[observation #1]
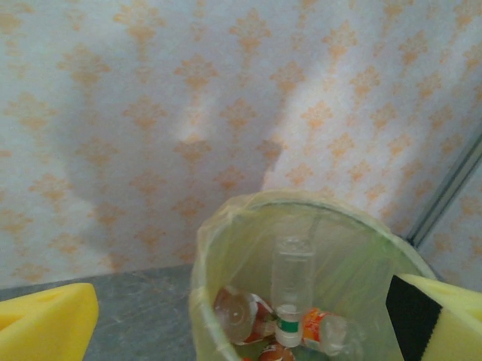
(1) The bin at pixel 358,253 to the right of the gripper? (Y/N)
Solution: Y
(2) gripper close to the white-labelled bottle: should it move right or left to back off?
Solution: left
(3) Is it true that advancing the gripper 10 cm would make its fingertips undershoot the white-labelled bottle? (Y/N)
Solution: Y
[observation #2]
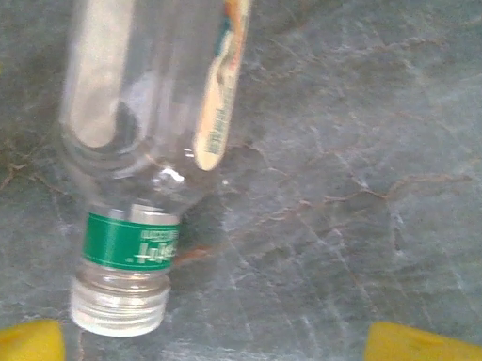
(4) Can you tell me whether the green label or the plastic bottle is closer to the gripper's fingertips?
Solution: green label
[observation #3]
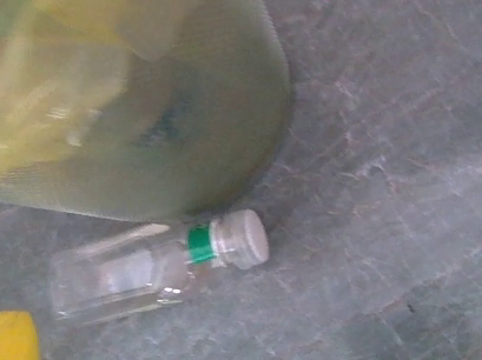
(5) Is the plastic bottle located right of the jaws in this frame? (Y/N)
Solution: N
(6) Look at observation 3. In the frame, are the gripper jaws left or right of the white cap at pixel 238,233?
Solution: right
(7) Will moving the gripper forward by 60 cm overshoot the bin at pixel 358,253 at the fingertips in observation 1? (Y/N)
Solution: Y
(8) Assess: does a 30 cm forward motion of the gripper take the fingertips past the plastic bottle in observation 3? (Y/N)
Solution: Y
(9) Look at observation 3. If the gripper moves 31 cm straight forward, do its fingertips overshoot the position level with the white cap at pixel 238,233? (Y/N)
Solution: Y
